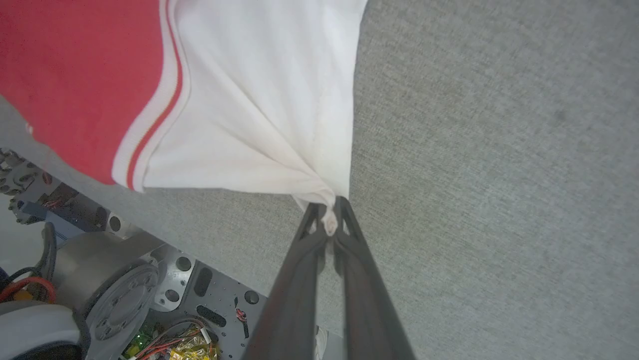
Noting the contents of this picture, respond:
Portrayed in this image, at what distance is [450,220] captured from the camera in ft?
0.43

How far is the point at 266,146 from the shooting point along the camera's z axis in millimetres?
130

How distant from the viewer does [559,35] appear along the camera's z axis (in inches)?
4.09

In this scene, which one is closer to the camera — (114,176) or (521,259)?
(521,259)

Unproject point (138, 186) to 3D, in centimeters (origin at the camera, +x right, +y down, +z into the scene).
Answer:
(-11.9, 0.5, 15.7)

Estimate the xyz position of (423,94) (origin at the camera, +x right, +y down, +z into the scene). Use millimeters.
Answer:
(49, -40, 117)

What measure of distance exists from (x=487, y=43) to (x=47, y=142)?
28.0 centimetres

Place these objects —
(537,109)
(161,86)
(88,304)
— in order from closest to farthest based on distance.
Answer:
(537,109), (161,86), (88,304)

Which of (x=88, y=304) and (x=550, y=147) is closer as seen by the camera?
(x=550, y=147)

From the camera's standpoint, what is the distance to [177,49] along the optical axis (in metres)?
0.13

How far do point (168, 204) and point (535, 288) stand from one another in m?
0.23

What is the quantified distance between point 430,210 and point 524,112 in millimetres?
63

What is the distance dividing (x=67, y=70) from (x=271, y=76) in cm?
13.7

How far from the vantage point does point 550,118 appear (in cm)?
11.2

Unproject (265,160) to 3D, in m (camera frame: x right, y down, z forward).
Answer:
(-0.029, -0.010, 0.132)

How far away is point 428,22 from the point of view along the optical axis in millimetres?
109

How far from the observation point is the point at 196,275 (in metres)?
0.44

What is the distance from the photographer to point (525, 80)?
110 millimetres

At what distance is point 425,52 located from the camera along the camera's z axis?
11.2 cm

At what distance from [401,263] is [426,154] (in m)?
0.06

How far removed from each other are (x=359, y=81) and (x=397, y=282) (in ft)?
0.37

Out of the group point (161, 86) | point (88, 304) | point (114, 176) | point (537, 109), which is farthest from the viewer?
point (88, 304)

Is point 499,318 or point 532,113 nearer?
point 532,113
